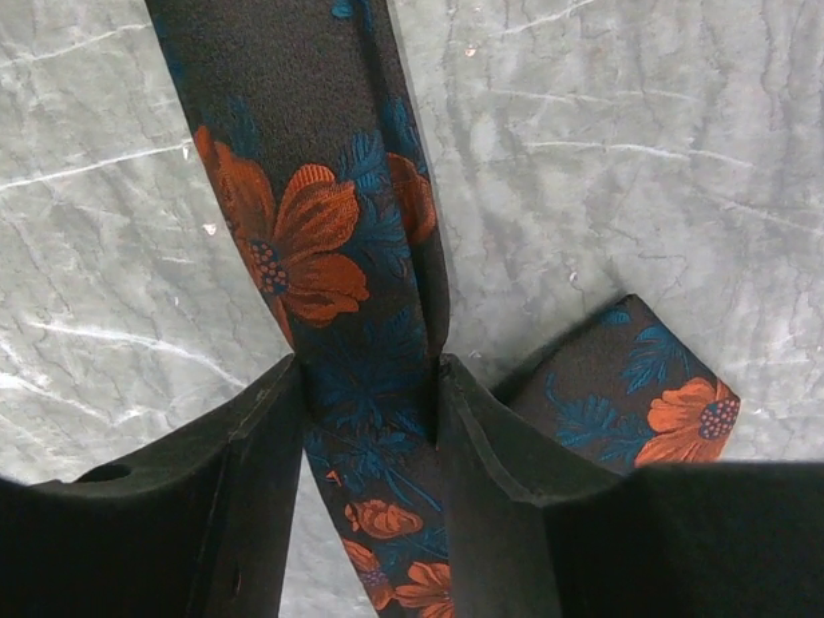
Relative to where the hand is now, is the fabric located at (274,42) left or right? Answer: left
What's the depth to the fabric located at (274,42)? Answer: around 4.2in
